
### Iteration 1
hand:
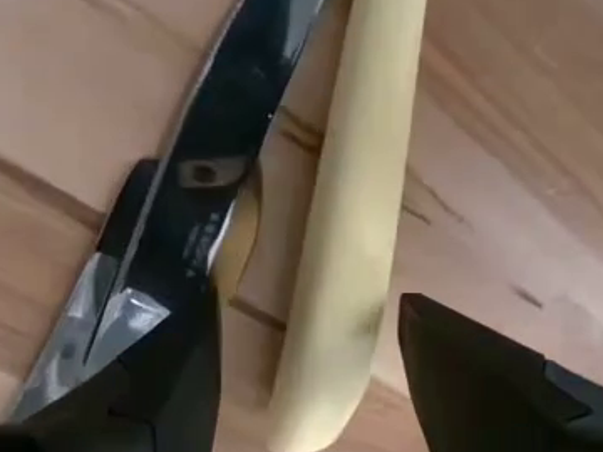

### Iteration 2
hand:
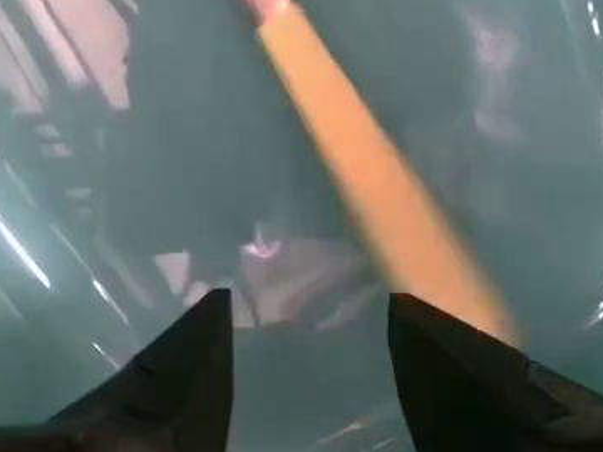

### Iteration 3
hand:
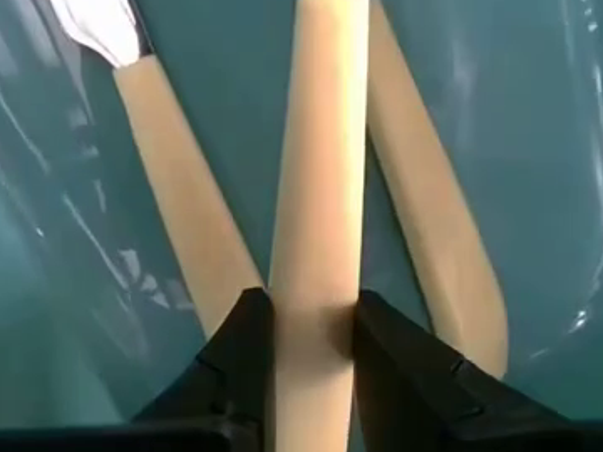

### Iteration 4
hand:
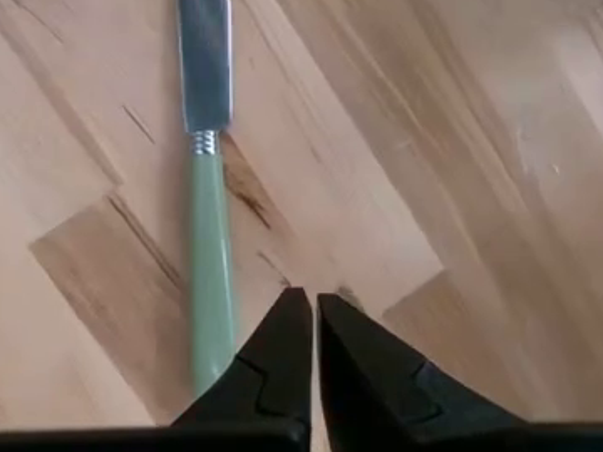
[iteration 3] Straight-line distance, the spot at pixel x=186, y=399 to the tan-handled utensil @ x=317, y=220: 4 centimeters.
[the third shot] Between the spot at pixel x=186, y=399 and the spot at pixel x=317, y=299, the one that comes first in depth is the spot at pixel x=186, y=399.
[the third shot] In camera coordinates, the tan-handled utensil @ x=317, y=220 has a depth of 9 centimeters.
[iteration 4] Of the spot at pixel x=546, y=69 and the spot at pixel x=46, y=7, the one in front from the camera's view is the spot at pixel x=46, y=7.
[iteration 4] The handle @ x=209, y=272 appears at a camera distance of 21 centimeters.
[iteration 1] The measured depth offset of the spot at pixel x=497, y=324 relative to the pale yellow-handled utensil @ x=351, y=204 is 3 centimeters.
